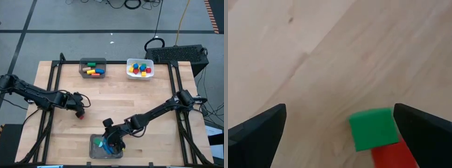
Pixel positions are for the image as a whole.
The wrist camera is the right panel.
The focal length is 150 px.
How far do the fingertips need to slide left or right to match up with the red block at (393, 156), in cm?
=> 5.0cm to the right, more or less.
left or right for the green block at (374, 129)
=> right
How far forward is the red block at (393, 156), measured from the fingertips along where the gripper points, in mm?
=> Approximately 6mm.
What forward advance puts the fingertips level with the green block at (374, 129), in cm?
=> Roughly 0.8cm.
